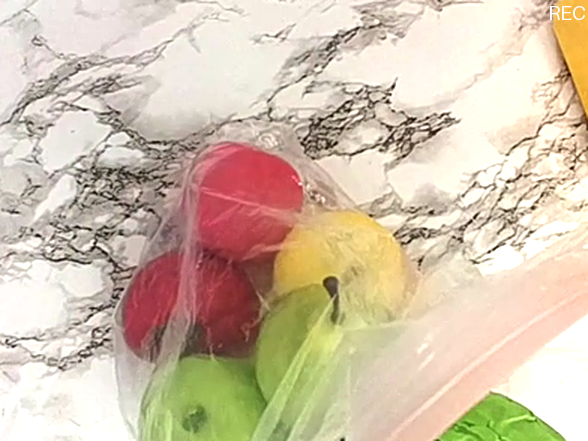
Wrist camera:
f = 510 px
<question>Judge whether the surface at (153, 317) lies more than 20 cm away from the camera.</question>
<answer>Yes</answer>
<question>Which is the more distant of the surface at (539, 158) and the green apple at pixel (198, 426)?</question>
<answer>The surface at (539, 158)</answer>
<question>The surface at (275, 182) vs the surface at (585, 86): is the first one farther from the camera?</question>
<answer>No</answer>
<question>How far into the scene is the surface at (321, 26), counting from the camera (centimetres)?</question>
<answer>37.5 cm</answer>
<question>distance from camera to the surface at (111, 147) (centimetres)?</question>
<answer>34.9 cm</answer>
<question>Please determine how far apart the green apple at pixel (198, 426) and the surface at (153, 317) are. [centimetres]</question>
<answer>6.8 cm</answer>
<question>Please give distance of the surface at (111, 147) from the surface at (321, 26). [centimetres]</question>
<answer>18.4 cm</answer>
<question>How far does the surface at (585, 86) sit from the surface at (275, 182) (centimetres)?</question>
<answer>27.3 cm</answer>
